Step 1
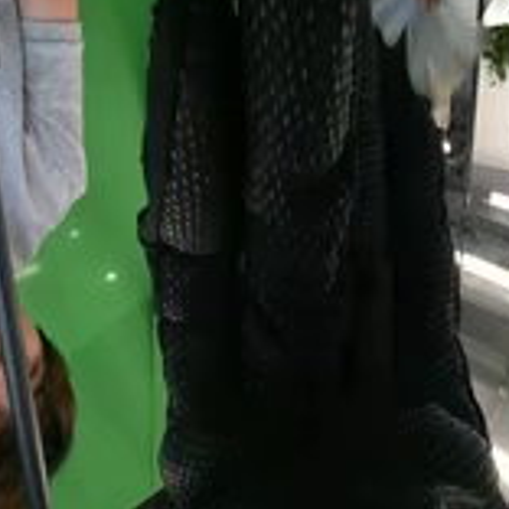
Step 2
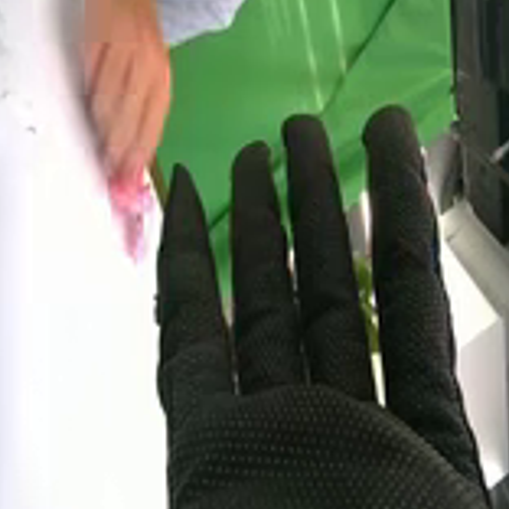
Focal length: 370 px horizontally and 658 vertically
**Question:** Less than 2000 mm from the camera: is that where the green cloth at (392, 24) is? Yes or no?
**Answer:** yes

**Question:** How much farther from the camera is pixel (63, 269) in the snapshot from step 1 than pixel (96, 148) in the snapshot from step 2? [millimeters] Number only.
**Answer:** 651

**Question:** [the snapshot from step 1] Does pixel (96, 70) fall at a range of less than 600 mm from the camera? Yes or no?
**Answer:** no

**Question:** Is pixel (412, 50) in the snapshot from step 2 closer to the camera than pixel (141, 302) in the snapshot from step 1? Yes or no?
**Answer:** no

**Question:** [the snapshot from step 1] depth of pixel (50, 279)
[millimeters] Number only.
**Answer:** 985

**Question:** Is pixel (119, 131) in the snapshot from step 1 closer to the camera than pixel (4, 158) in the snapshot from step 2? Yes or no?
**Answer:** no

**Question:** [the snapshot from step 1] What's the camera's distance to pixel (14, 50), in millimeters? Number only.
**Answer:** 657

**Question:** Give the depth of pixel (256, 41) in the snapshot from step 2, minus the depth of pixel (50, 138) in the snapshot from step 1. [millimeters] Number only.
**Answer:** 592

